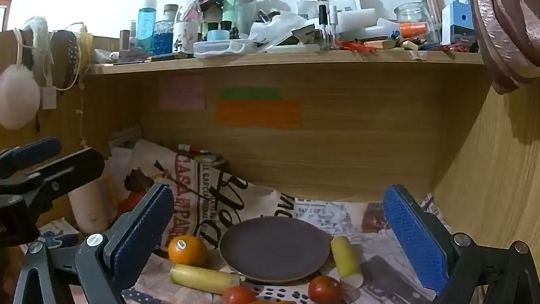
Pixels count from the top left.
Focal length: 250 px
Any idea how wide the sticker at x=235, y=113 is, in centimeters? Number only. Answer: 6.0
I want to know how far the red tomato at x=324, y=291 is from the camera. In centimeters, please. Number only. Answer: 27.1
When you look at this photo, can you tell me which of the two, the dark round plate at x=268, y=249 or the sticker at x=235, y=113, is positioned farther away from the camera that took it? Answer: sticker
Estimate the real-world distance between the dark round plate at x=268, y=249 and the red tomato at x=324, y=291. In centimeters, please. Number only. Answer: 15.9
